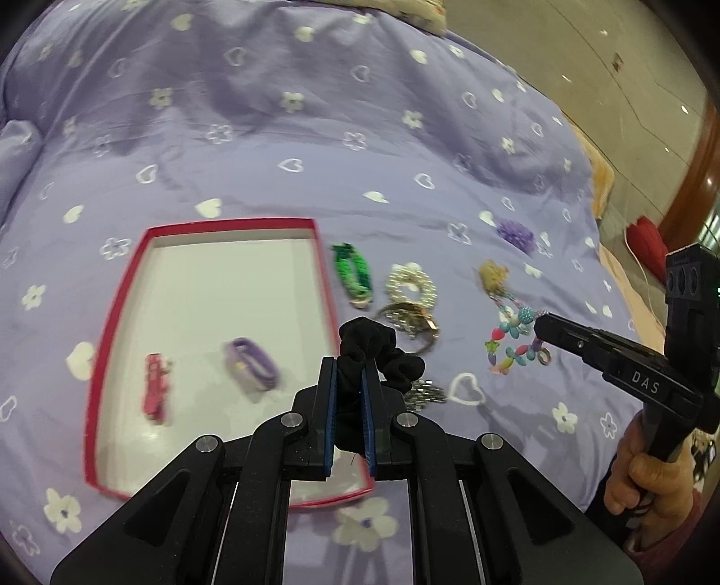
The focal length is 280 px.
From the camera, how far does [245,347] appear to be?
217 millimetres

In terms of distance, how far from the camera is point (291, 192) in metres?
0.372

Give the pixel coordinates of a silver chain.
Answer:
(425, 393)

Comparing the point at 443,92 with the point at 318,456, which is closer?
the point at 318,456

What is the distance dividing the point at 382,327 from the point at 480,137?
22.82 inches

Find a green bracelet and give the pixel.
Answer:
(353,272)

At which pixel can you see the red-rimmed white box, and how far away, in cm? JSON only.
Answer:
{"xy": [117, 310], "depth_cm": 19.8}

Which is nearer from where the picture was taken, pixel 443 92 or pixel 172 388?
pixel 172 388

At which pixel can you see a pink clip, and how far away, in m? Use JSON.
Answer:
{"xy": [155, 389], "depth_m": 0.174}

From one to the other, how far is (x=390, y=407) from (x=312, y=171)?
398 millimetres

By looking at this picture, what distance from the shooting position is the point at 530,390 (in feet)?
0.799

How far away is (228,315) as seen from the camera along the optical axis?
245 mm

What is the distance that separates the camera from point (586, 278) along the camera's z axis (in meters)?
0.532

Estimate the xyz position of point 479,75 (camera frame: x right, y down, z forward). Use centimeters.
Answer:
(31.4, -52.8, 45.0)

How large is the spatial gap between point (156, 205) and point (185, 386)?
27.2cm

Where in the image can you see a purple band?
(254, 369)

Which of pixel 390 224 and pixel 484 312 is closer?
pixel 484 312

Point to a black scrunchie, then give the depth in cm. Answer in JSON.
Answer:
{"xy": [378, 355], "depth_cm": 12.1}

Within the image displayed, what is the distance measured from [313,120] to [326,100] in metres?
0.052

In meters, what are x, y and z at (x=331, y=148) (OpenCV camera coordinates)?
(-0.029, -0.263, 0.444)

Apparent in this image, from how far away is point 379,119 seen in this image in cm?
46.7

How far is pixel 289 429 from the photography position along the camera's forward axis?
0.073m

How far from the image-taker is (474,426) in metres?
0.208
